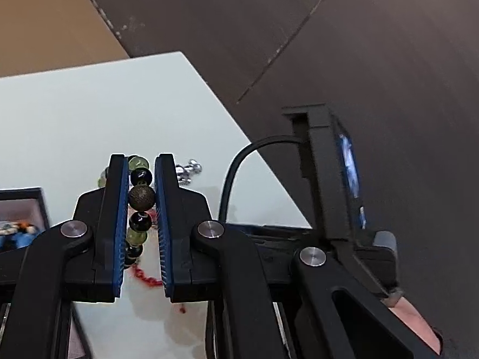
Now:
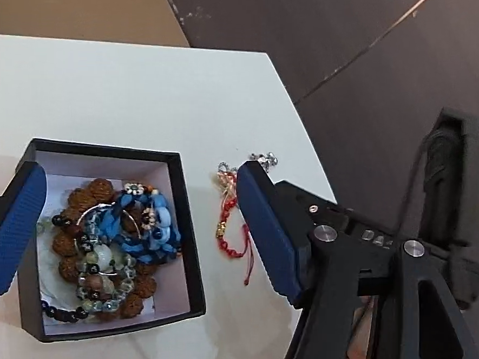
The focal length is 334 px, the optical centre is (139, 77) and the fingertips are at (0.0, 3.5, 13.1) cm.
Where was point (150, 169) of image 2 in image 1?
[28, 207]
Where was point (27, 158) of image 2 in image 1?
out of view
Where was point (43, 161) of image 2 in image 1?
out of view
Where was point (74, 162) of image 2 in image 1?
out of view
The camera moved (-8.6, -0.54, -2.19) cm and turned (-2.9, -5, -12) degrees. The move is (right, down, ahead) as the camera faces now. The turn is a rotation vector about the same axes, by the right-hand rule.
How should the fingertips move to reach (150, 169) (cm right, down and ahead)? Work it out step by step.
Match in image 1: (28, 207)
Lens distortion: too large to triangulate
Depth ≈ 23.5 cm
Right of the camera ≈ 0.8 cm
Down from the camera ≈ 6.7 cm
From the fingertips = (right, down, depth) − fingertips = (0.8, 6.7, 23.5) − (0.0, 3.5, 13.1) = (0.8, 3.2, 10.4) cm
Would the fingertips close on that exact spot? no
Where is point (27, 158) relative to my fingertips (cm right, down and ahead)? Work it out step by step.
Match in image 1: out of view, so can't triangulate
Depth ≈ 18.3 cm
Right of the camera ≈ -6.5 cm
Down from the camera ≈ 4.7 cm
From the fingertips = (right, down, depth) − fingertips = (-6.5, 4.7, 18.3) − (0.0, 3.5, 13.1) = (-6.5, 1.2, 5.2) cm
Would the fingertips close on that exact spot? no
